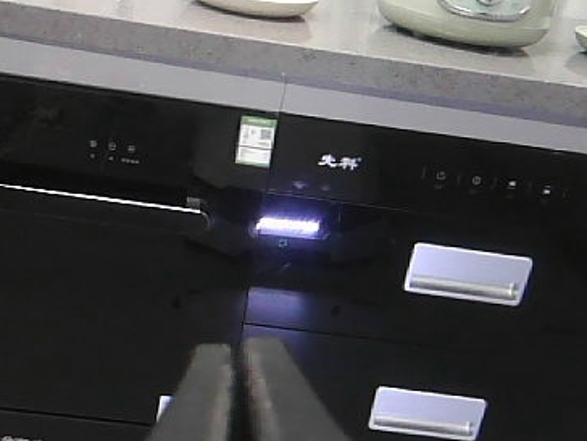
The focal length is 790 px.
<question>Find which of the spot at pixel (50, 399) and the spot at pixel (2, 136) lies farther from the camera. Return JSON.</question>
<answer>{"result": "spot at pixel (50, 399)"}</answer>
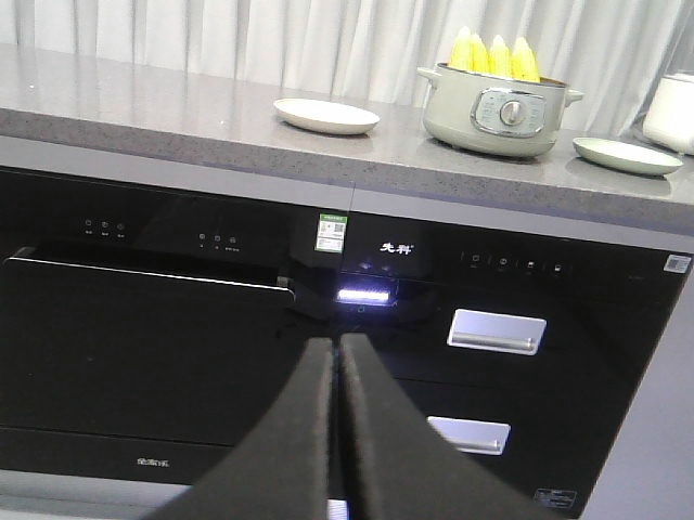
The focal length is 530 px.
<question>Find which of the spot at pixel (560, 447) and the spot at pixel (47, 42) lies farther from the camera. Return JSON.</question>
<answer>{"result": "spot at pixel (47, 42)"}</answer>
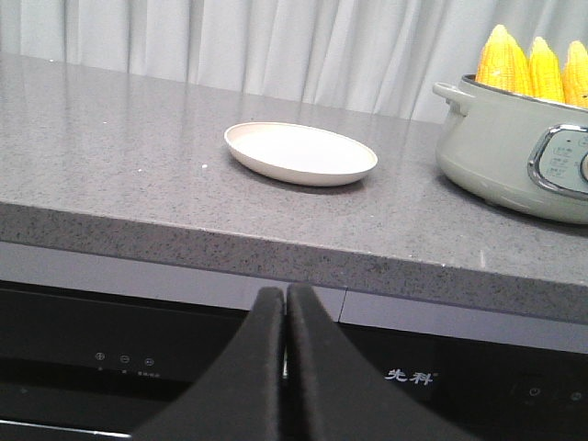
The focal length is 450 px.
<question>Find which of the spot at pixel (483, 99) and the spot at pixel (16, 166) lies farther from the camera. Return JSON.</question>
<answer>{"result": "spot at pixel (483, 99)"}</answer>
